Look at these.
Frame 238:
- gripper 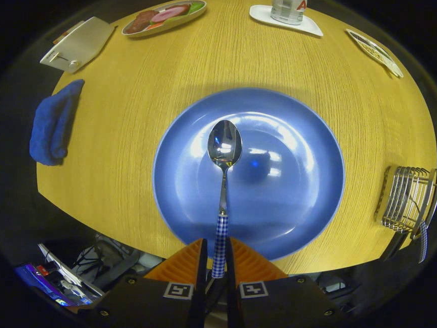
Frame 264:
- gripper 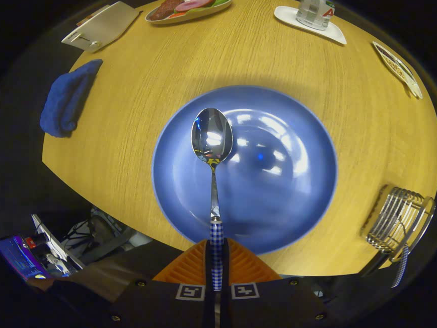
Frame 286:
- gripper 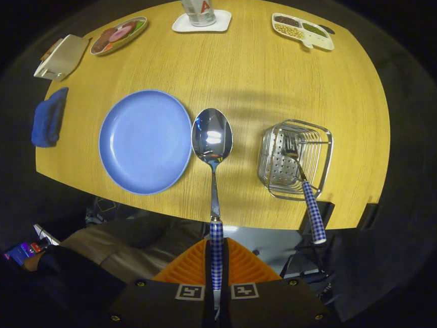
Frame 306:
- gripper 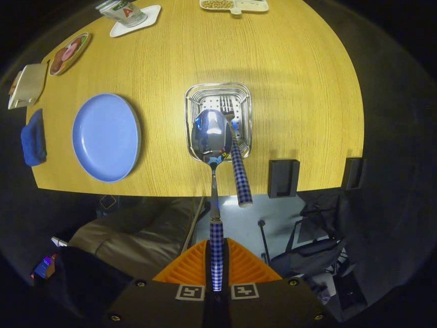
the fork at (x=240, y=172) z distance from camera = 17.1 centimeters
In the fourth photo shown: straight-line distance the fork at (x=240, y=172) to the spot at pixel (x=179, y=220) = 44.8 centimeters
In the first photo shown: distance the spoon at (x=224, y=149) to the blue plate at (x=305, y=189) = 10.6 centimeters
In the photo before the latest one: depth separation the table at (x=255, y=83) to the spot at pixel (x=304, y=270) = 75.4 centimeters
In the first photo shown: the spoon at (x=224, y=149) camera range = 17.1 centimeters
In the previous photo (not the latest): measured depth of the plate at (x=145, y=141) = 29.4 centimeters
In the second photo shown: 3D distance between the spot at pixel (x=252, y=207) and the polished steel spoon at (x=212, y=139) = 10.3 centimeters
